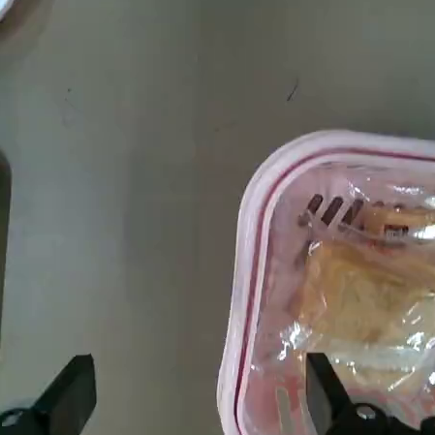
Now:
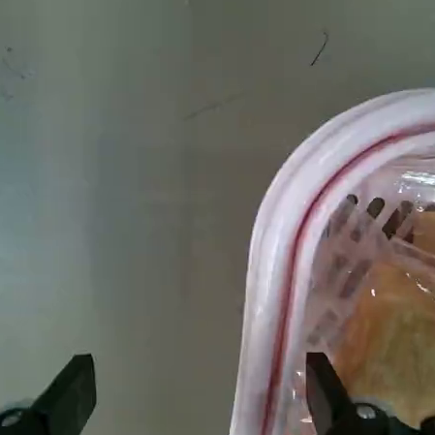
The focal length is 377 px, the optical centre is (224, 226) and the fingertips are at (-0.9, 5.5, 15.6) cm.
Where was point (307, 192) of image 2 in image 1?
[265, 189]
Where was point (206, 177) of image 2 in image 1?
[210, 183]
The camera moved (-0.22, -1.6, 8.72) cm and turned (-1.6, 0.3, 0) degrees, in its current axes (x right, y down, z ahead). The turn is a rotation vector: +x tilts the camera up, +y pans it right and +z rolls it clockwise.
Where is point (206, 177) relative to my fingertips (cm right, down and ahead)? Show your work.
Match in image 1: (210, 183)
Lens distortion: small
Corrected for the turn = (210, 183) rotated by (1.6, -0.3, 0) degrees = (208, 172)
Shift in y = 172 − 177 = -5 px, too small to triangulate
Estimated depth ≈ 24.6 cm
Right of the camera = (x − centre x) × depth / focal length = (206 − 224) × 24.6 / 377 = -1.2 cm
Down from the camera = (y − centre y) × depth / focal length = (177 − 226) × 24.6 / 377 = -3.2 cm
Offset = (right, down, depth) − fingertips = (-1.2, -3.2, 24.6) − (-0.9, 5.5, 15.6) = (-0.3, -8.7, 9.0) cm
Between the fingers? no
